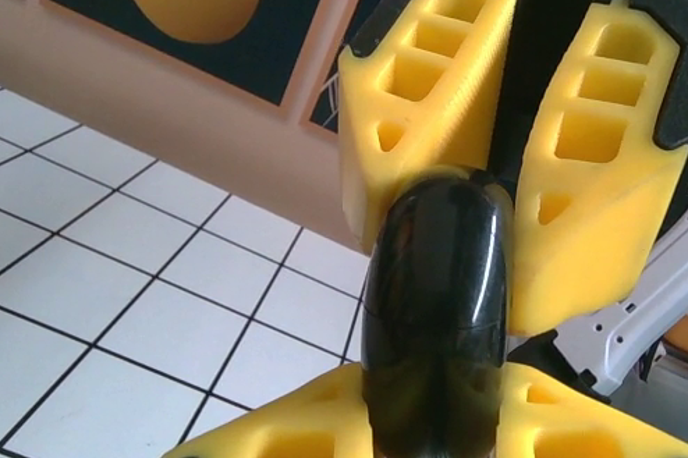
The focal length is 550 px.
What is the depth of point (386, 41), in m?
0.11
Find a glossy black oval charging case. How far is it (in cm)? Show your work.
Position in the image: (438, 293)
Edge pixels: (362, 317), (505, 328)
Span in pixels = sqrt((505 - 362)^2 + (328 - 317)^2) = 143 px
True span ≈ 1.9 cm
Distance from the camera = focal length * true span / span in pixels = 550 * 1.9 / 143 = 7.3 cm
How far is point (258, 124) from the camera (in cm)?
73.2
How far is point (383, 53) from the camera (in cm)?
10.7
